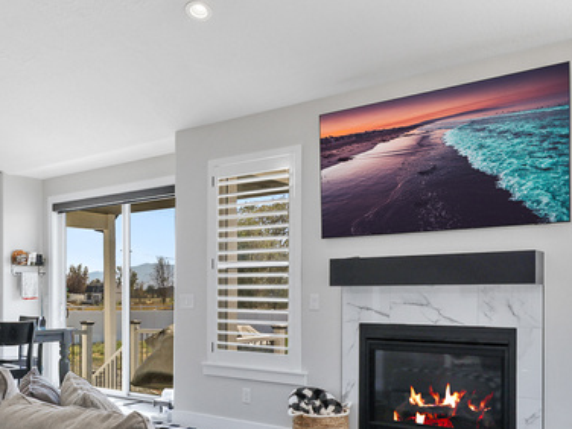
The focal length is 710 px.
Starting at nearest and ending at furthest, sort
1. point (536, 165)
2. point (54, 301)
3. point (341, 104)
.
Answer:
point (536, 165), point (341, 104), point (54, 301)

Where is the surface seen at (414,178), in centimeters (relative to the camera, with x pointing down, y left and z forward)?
(-20, -77, 468)

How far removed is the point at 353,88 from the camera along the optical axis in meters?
5.00

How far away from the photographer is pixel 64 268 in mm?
7676

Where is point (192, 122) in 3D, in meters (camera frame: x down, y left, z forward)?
(-0.71, 0.77, 5.73)

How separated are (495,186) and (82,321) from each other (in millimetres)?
4655

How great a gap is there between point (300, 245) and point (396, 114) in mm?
1082

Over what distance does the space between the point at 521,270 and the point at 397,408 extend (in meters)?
1.20

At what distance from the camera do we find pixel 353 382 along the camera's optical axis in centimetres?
475

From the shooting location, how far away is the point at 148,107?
18.4 ft

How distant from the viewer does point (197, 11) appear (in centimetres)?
439

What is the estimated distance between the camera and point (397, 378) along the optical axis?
4.69 m

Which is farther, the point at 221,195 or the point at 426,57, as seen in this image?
the point at 221,195

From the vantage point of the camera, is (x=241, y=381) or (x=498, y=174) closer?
(x=498, y=174)

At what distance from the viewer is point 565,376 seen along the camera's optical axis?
4.08m

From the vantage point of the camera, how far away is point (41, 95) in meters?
5.72

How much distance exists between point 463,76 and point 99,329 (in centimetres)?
445

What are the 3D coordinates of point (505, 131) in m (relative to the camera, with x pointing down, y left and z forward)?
(-0.44, -1.22, 4.41)

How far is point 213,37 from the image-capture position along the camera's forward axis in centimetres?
463

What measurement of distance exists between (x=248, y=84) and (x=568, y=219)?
2212 millimetres

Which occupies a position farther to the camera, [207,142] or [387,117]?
[207,142]

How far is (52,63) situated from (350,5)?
2.30 meters

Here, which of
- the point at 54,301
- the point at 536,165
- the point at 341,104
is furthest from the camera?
the point at 54,301
